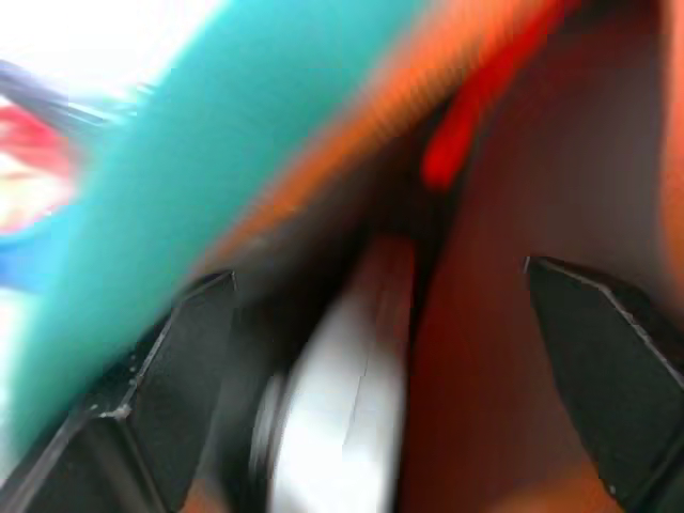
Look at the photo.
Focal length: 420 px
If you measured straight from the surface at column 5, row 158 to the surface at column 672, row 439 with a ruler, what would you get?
20.6 inches

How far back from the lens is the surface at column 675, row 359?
2.4 inches

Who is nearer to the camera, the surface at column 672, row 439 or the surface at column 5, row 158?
the surface at column 672, row 439

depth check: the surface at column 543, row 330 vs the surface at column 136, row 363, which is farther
the surface at column 543, row 330

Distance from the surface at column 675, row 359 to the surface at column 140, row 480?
3.2 inches

